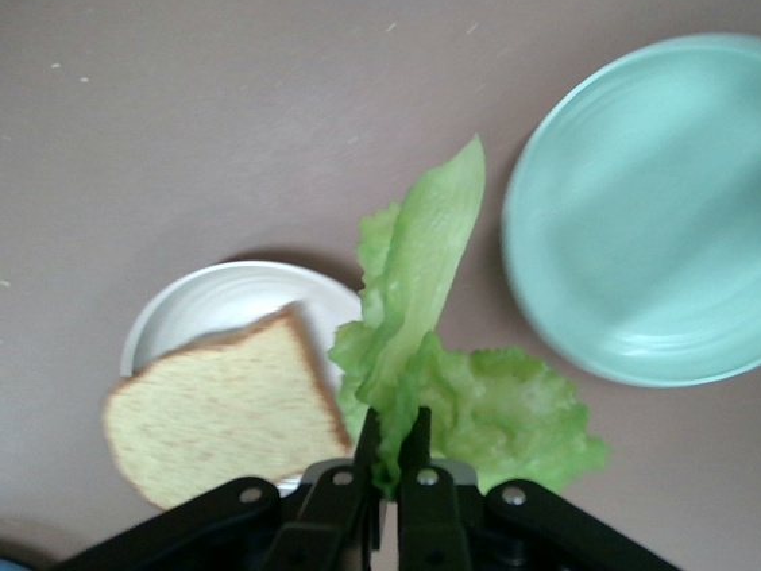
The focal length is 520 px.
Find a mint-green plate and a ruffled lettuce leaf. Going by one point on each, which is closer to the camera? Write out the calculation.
Mint-green plate: pixel (690, 207), depth ≈ 31.0 cm
Ruffled lettuce leaf: pixel (432, 355), depth ≈ 15.8 cm
Depths: 15.8 < 31.0
Closer: ruffled lettuce leaf
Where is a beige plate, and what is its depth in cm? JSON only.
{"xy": [230, 307], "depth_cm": 33.5}
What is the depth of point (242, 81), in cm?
31.8
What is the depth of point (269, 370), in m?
0.33
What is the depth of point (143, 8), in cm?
31.1
